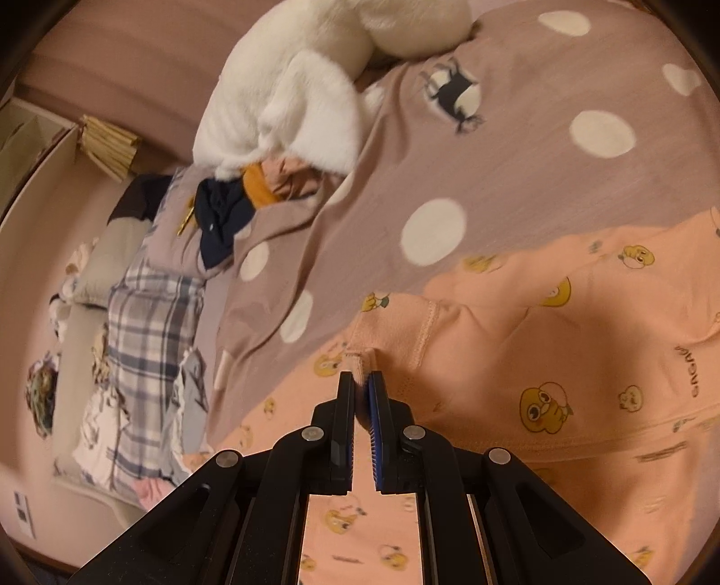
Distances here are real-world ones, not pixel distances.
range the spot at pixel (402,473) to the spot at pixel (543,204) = 8 inches
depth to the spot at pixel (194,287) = 27 inches
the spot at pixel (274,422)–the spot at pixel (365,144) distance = 13 inches
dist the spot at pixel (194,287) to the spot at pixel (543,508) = 33 inches
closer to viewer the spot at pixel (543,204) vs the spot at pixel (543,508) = the spot at pixel (543,508)
